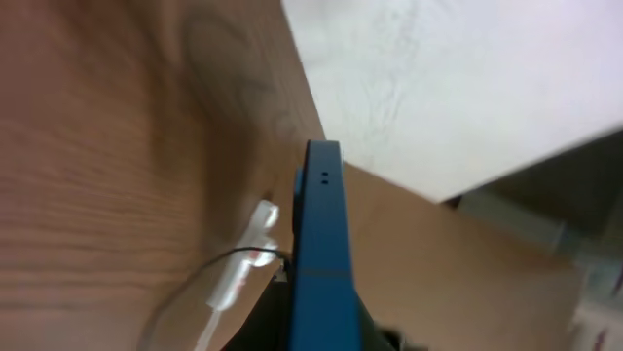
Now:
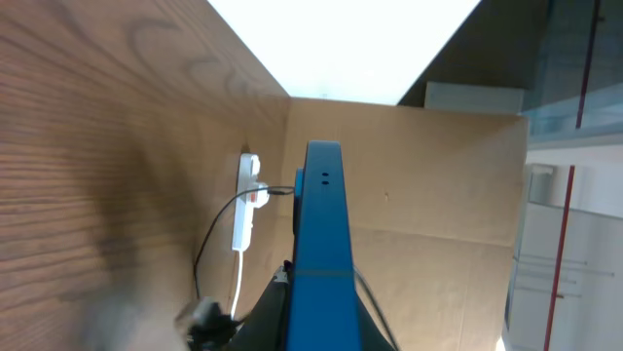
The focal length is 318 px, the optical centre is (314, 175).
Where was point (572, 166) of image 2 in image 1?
[606, 331]
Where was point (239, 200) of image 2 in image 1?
[240, 252]
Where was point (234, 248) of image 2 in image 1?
[209, 303]
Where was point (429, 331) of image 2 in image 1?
out of view
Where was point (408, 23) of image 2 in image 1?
[506, 124]
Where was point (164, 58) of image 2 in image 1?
[217, 66]
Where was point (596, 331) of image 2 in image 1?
out of view
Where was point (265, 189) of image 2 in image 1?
[271, 251]
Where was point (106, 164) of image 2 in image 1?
[81, 165]
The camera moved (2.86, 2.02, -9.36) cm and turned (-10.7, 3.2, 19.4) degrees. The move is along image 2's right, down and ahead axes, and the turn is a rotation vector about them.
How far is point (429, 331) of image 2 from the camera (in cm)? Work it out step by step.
Match in image 1: out of view, so can't triangulate
Depth ≈ 100.4 cm
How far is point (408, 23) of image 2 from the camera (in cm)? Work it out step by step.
Match in image 1: (506, 124)
Lens distortion: small
With the camera's turn undone = (506, 124) rotated by (10.7, -3.2, -19.4) degrees = (456, 2)
Disparity in x = 456 - 408 = 48 px
Pixels from centre = 456 - 314 = 142 px
Depth = (focal length · move right - pixels from centre · move ahead) / disparity = (318 · 2.86 - 142 · (-9.36)) / 48 = (909.48 - (-1329.12)) / 48 = 2238.6 / 48 = 46.6 cm
